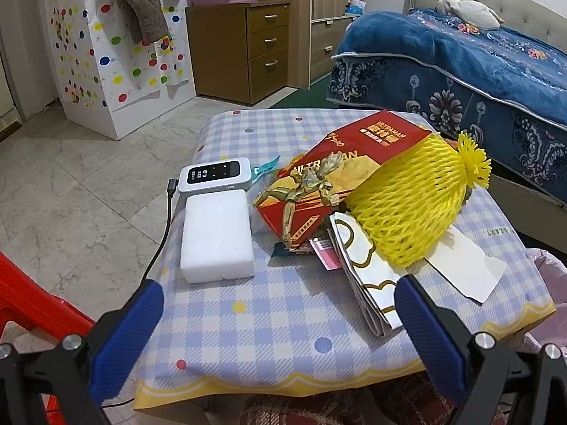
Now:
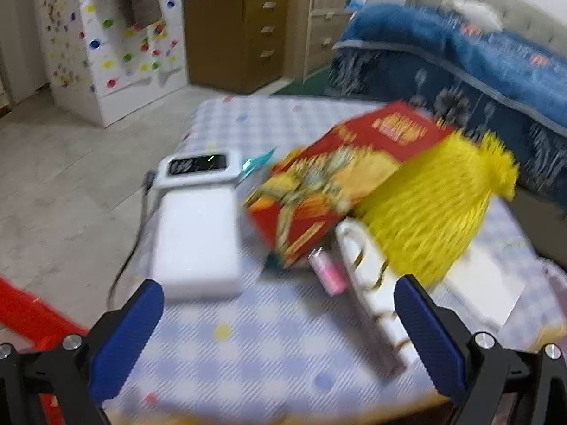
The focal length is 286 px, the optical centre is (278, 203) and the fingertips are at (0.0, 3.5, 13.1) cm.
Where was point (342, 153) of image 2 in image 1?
[334, 157]
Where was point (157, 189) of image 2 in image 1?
[181, 193]
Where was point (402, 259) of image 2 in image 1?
[386, 243]
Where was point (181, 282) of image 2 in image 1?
[204, 268]
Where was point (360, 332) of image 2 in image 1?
[353, 303]
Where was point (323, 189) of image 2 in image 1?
[318, 187]
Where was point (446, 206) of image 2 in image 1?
[425, 197]
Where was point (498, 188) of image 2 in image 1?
[474, 180]
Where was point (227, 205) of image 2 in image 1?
[241, 204]
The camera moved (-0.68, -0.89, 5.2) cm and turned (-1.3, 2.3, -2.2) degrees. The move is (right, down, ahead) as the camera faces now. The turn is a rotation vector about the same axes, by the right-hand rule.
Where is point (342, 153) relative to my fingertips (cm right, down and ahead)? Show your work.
Same point in image 1: (334, 157)
Lens distortion: small
Without the rotation = (334, 157) rotated by (1.3, -2.3, 2.2) degrees = (324, 153)
Disparity in x = 324 - 342 = -18 px
Pixels from centre = 324 - 278 = 46 px
Depth = (focal length * move right - pixels from centre * move ahead) / disparity = (286 * (-0.68) - 46 * 5.2) / (-18) = (-194.48 - 239.2) / (-18) = -433.68 / (-18) = 24.1 cm
Right of the camera: about 5.5 cm
Down from the camera: about -4.4 cm
Offset = (right, down, depth) - fingertips = (5.5, -4.4, 24.1) - (0.0, 3.5, 13.1) = (5.5, -7.9, 11.0) cm
If I closed now, would that point be between the fingertips? no
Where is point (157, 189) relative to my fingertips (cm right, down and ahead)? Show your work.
Same point in image 1: (181, 193)
Lens distortion: too large to triangulate
Depth by eye: about 29.2 cm
Right of the camera: about -13.2 cm
Down from the camera: about -1.5 cm
Offset = (right, down, depth) - fingertips = (-13.2, -1.5, 29.2) - (0.0, 3.5, 13.1) = (-13.2, -5.0, 16.1) cm
If I closed now, would that point be between the fingertips? no
